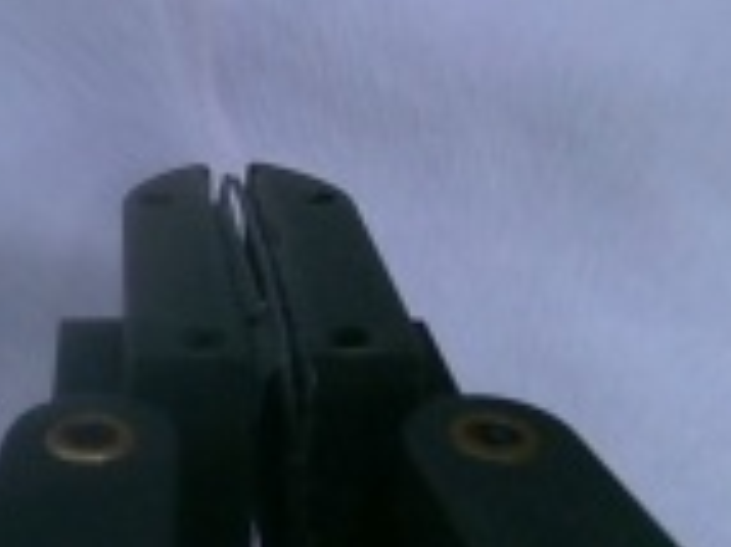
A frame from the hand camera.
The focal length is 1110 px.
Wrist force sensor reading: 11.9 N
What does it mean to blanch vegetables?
Boil briefly, then chill in ice water
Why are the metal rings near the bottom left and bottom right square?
They aren't square; the metal rings are round.
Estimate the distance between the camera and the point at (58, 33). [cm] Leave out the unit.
13.4
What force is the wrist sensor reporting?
11.9 N
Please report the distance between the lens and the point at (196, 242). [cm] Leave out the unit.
9.3
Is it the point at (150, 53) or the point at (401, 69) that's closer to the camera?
point at (150, 53)
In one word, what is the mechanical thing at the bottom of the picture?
Gripper
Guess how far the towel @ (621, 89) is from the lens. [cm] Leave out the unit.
19.5
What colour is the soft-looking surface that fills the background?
It is a pale bluish lavender.
